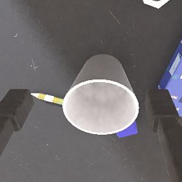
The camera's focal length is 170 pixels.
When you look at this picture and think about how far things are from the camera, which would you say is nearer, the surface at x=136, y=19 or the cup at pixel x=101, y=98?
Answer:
surface at x=136, y=19
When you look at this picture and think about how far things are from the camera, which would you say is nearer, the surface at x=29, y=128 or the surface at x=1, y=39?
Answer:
surface at x=1, y=39
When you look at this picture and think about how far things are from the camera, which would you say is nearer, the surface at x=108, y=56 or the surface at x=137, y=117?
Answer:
surface at x=108, y=56
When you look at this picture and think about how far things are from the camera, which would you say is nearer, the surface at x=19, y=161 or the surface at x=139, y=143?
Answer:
surface at x=139, y=143
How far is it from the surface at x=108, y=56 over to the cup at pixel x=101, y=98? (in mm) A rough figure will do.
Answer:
65
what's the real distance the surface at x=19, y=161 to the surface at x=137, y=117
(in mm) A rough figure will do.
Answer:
296
